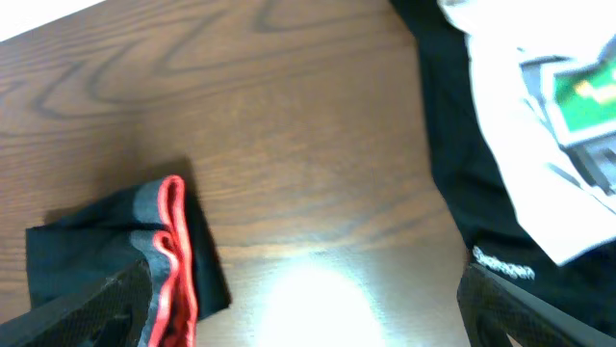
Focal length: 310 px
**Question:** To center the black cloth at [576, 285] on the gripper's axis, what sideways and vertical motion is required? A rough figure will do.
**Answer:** 222 mm right, 119 mm down

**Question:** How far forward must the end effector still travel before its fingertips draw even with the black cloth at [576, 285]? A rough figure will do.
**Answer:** approximately 122 mm

